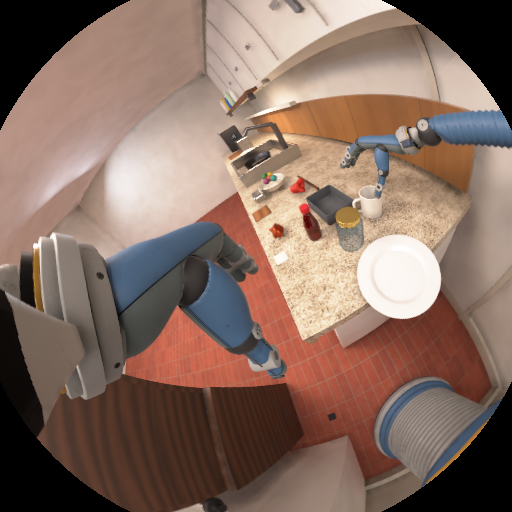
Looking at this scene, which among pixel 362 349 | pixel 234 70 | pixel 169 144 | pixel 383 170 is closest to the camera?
pixel 383 170

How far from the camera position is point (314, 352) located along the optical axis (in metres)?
1.13

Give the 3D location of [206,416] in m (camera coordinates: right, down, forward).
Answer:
(-0.185, 0.601, 0.425)

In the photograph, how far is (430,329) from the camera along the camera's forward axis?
701 millimetres

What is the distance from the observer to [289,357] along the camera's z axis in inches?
47.25

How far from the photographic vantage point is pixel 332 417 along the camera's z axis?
28.87 inches

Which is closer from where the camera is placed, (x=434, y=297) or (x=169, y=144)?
(x=434, y=297)

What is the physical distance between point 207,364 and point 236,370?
0.38 m

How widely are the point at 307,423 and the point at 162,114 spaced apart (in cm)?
467.1

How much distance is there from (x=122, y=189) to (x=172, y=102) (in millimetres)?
2139

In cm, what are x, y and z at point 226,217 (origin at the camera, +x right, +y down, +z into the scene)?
(-55.6, -72.5, 315.1)

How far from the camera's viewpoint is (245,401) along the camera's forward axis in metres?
0.60

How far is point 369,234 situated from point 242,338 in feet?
1.90

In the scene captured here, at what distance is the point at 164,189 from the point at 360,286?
12.769ft

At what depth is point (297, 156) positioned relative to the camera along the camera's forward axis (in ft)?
3.76

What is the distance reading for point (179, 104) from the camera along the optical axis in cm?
211.3

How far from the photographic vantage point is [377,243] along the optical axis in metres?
0.46

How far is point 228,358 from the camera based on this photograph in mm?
1445

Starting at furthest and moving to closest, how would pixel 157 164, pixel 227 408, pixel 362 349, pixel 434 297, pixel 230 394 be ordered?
pixel 157 164 > pixel 362 349 > pixel 230 394 > pixel 227 408 > pixel 434 297

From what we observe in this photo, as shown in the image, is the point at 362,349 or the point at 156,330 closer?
the point at 156,330

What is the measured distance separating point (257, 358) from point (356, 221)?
44.3 cm

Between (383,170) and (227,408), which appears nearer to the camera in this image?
(383,170)

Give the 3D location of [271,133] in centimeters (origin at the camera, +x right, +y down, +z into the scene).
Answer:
(24.9, -196.7, 226.8)
